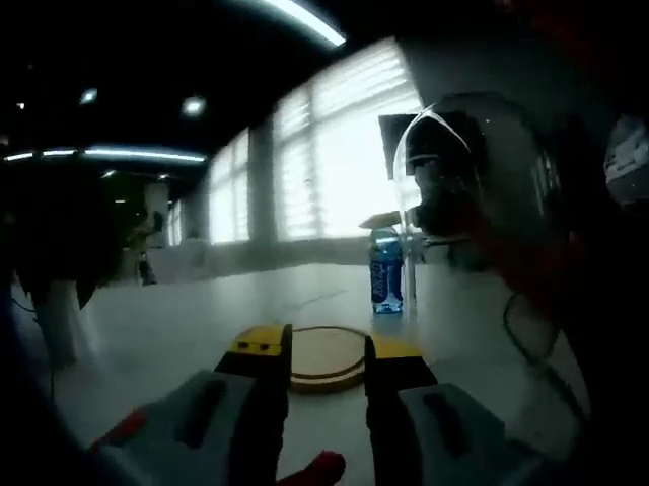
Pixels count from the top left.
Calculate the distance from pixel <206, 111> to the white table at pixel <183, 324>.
353.2 centimetres

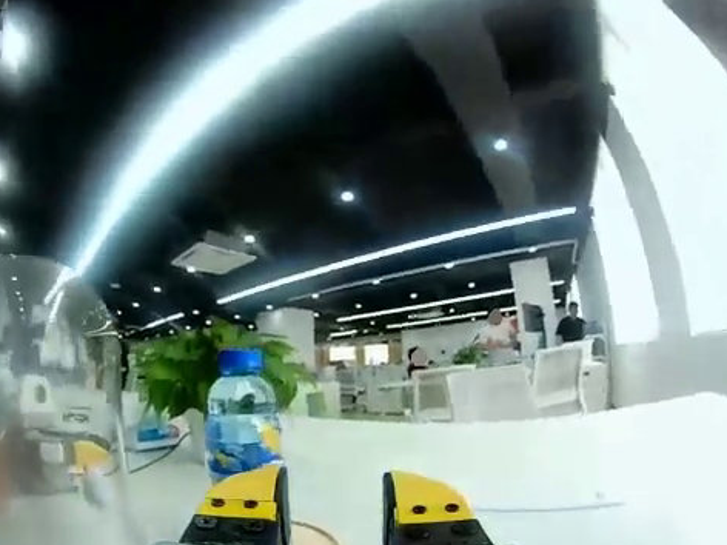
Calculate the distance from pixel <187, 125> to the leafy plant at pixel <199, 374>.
246.3 centimetres

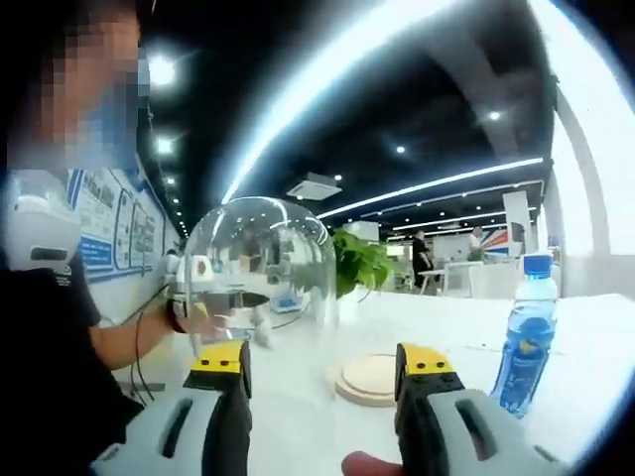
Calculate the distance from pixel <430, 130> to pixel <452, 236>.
310.8 centimetres

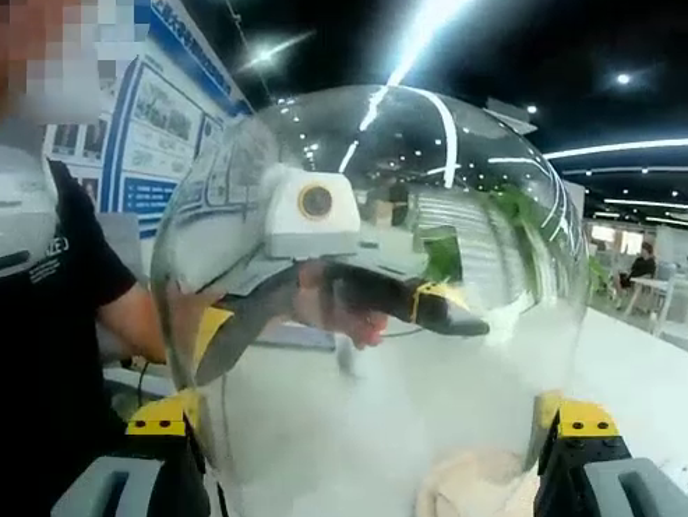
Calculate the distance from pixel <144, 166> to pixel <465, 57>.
306.3 centimetres

